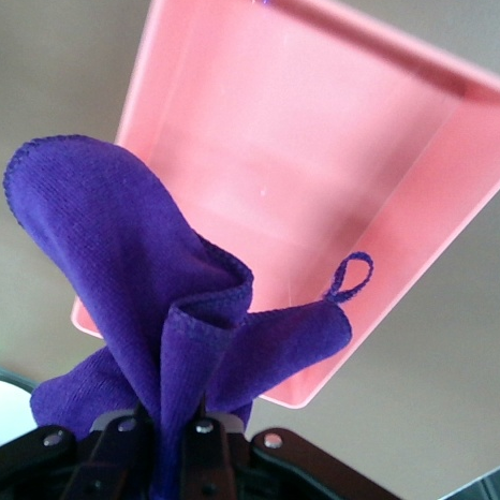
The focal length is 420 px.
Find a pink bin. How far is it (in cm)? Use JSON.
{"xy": [311, 135], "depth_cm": 35.7}
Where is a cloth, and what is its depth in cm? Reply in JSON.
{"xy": [165, 295], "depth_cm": 13.3}
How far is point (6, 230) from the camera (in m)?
0.465
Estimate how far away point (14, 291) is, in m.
0.516
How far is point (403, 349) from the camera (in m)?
0.475
